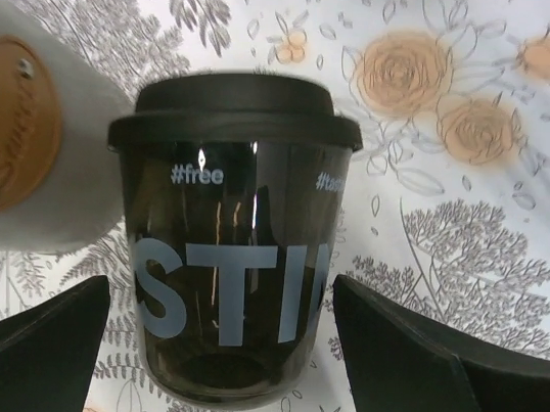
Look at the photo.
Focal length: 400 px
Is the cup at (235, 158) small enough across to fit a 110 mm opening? Yes.
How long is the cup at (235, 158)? The object referred to as the cup at (235, 158) is roughly 10 cm long.
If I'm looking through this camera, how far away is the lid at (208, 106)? The estimated depth of the lid at (208, 106) from the camera is 11 cm.
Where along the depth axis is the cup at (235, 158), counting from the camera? The cup at (235, 158) appears at a camera distance of 10 cm.
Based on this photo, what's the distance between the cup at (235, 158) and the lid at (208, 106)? The distance separating the cup at (235, 158) and the lid at (208, 106) is roughly 2 cm.
